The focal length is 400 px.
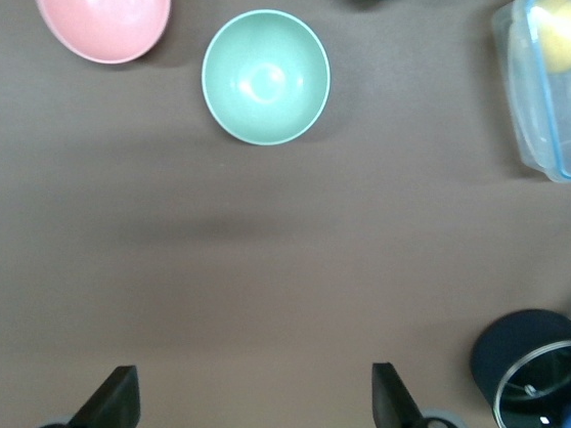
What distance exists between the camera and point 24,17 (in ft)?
1.48

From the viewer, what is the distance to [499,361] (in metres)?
0.51

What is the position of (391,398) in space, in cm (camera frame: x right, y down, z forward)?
(3.3, 5.7, 12.0)

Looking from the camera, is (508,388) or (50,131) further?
(508,388)

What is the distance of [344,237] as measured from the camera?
1.717 ft

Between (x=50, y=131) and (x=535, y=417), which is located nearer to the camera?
(x=50, y=131)

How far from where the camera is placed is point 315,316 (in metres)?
0.56

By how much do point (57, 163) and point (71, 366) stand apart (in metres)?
0.31

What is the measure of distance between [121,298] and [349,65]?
435mm

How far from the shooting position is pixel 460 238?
0.52m

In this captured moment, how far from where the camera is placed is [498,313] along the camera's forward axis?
554 millimetres

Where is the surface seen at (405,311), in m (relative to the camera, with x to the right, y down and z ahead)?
(0.169, 0.138, 0.554)

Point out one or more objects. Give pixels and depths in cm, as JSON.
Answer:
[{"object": "pink bowl", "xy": [103, 15], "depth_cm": 44.6}, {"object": "pot", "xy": [530, 381], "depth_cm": 52.1}, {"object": "box", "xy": [557, 81], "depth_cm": 43.7}, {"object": "green bowl", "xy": [265, 77], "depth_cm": 46.6}]

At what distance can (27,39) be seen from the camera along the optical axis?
1.503 feet

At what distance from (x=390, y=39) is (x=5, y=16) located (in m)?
0.44

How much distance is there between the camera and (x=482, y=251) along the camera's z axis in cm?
52.7

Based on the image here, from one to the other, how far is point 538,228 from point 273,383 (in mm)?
430
